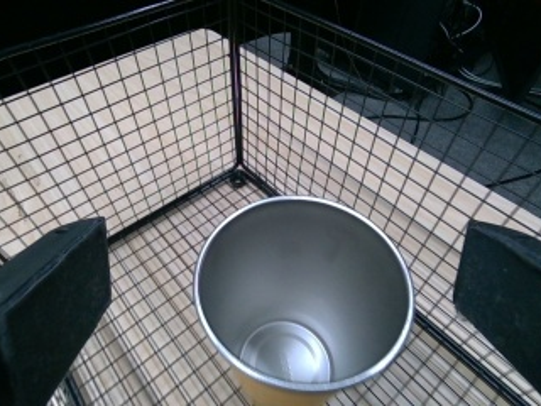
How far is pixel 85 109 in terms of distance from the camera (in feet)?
1.340

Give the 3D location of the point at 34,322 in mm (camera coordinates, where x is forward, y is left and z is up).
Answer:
(59, 40, -20)

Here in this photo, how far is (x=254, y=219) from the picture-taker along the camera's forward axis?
0.565 ft

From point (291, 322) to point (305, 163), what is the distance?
160 millimetres

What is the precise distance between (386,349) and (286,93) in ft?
1.117

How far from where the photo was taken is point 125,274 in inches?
10.73

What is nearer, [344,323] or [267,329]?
[344,323]

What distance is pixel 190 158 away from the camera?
14.09 inches

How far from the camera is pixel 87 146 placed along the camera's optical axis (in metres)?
0.365

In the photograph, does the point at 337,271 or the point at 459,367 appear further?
the point at 459,367

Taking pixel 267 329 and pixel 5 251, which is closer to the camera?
pixel 267 329

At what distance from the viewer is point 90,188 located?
329 millimetres

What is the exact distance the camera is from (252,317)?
228 mm

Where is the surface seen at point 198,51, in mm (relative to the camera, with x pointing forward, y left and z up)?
(491, 98, 205)

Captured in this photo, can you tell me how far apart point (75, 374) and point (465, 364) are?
0.814 feet

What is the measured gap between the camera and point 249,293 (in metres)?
0.209

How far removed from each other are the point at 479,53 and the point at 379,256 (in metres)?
1.989

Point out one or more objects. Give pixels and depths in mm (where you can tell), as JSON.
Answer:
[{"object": "yellow steel cup", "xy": [303, 300], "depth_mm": 227}, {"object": "black wire basket", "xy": [90, 144]}]
